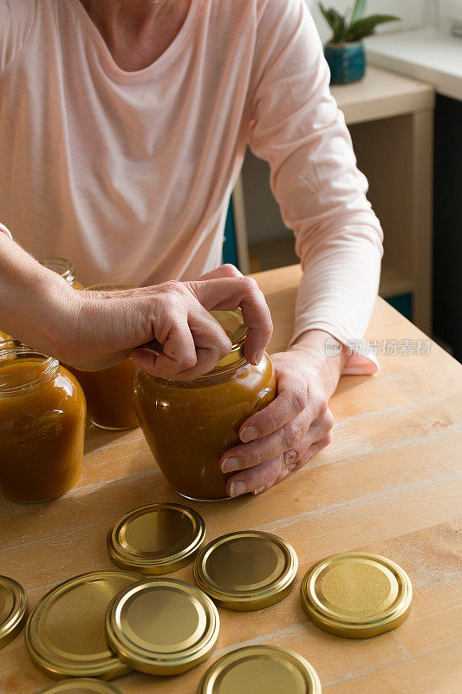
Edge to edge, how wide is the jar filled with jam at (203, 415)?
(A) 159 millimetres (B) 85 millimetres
B
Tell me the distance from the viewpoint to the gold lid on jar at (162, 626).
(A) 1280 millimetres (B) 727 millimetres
B
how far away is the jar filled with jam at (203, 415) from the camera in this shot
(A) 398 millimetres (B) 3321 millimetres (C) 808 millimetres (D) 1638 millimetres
C
